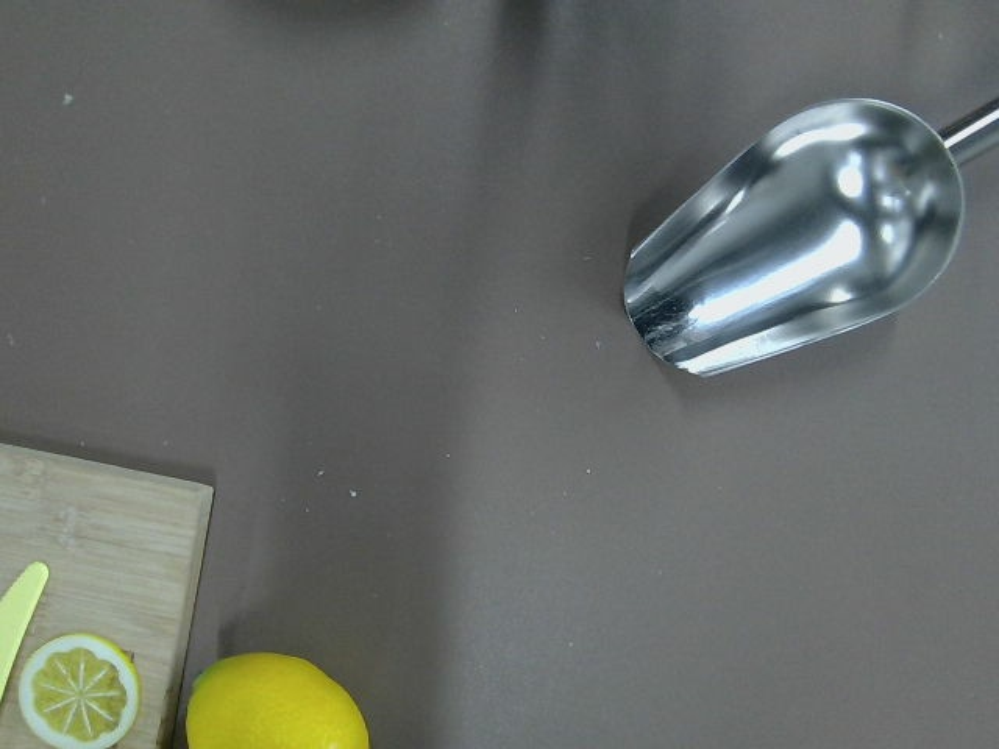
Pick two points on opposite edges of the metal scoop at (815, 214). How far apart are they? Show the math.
Real size ≈ 9.6 cm
Endpoints: (781, 124), (858, 325)
Size in the image = √((858 − 781)² + (325 − 124)²) = 215 px
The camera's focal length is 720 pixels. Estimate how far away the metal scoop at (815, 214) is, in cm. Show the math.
Depth = focal length × real size ÷ size in the image = 720 × 9.6 ÷ 215 = 32.1 cm
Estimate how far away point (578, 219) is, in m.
0.36
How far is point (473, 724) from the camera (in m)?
0.36
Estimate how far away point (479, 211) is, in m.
0.36
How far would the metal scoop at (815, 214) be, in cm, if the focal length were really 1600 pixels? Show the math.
Depth = focal length × real size ÷ size in the image = 1600 × 9.6 ÷ 215 = 71.4 cm
